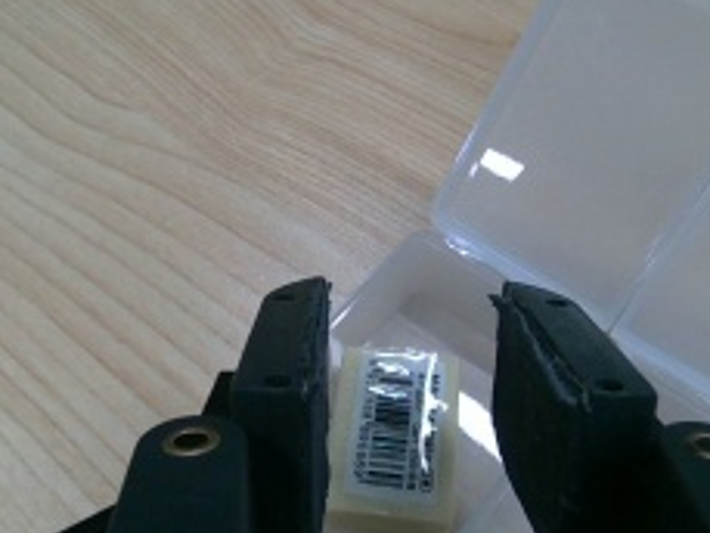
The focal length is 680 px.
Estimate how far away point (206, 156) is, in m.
0.18
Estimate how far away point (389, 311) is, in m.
0.15
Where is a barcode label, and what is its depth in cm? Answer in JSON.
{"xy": [401, 376], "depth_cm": 12.7}
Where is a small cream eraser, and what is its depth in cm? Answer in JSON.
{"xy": [395, 429], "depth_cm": 12.2}
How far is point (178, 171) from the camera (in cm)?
17.3
